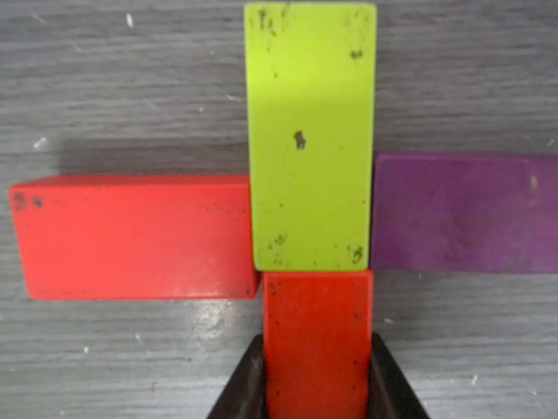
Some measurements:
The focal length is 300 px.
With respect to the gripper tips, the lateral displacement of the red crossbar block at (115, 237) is 5.3 cm left.
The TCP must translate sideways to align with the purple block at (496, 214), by 4.3 cm right.
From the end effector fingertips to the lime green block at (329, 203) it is 5.2 cm.
